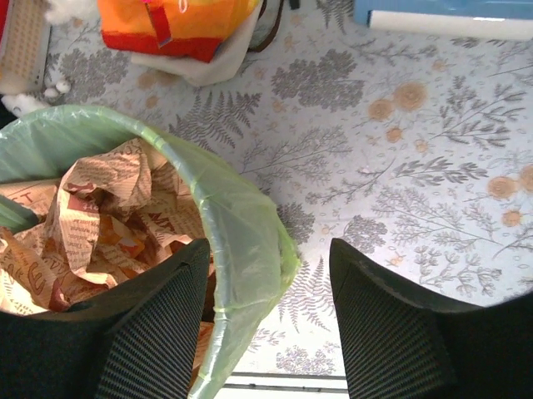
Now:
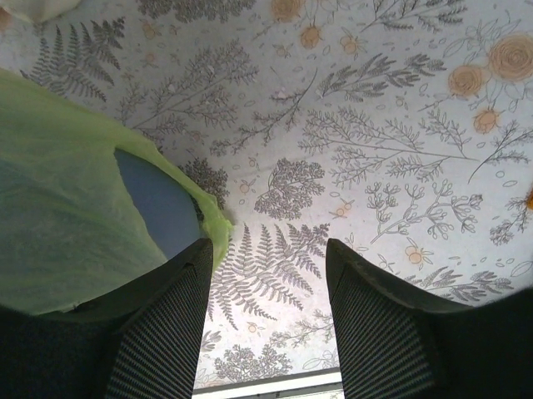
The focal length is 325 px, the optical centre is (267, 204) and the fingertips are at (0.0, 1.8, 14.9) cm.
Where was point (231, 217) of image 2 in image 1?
[311, 249]
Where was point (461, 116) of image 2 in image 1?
[494, 211]
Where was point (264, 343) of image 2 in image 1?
[318, 348]
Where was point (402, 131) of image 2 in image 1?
[449, 213]
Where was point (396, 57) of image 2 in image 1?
[453, 161]
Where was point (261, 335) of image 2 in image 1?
[317, 341]
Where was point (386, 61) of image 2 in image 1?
[446, 163]
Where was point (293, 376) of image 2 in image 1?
[335, 378]
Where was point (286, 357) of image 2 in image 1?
[332, 362]
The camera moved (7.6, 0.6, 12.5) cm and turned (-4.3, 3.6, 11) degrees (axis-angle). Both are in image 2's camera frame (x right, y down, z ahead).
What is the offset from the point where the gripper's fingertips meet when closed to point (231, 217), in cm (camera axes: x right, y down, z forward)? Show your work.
Match in image 1: (311, 249)
Lens distortion: small
With the camera's turn undone = (311, 249) rotated by (4.3, -3.6, -11) degrees = (296, 217)
Parallax in x = 296 - 231 = 65 px
Pixels from centre = 296 - 267 = 29 px
Depth = (focal length * move right - pixels from centre * move ahead) / parallax = (325 * 7.6 - 29 * 12.5) / 65 = (2470 - 362.5) / 65 = 2107.5 / 65 = 32.4 cm
Right of the camera = (x - centre x) * depth / focal length = (231 - 267) * 32.4 / 325 = -3.6 cm
Down from the camera = (y - centre y) * depth / focal length = (217 - 204) * 32.4 / 325 = 1.3 cm
From the fingertips = (right, down, depth) - fingertips = (-3.6, 1.3, 32.4) - (0.0, 1.8, 14.9) = (-3.6, -0.5, 17.5) cm
Between the fingers? no
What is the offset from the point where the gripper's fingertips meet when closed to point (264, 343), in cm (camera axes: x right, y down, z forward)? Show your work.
Match in image 1: (318, 348)
Lens distortion: small
With the camera's turn undone = (318, 348) rotated by (4.3, -3.6, -11) degrees = (319, 309)
Parallax in x = 319 - 264 = 55 px
Pixels from centre = 319 - 267 = 52 px
Depth = (focal length * move right - pixels from centre * move ahead) / parallax = (325 * 7.6 - 52 * 12.5) / 55 = (2470 - 650) / 55 = 1820 / 55 = 33.1 cm
Right of the camera ≈ -0.3 cm
Down from the camera ≈ 14.4 cm
From the fingertips = (right, down, depth) - fingertips = (-0.3, 14.4, 33.1) - (0.0, 1.8, 14.9) = (-0.3, 12.6, 18.2) cm
Between the fingers? no
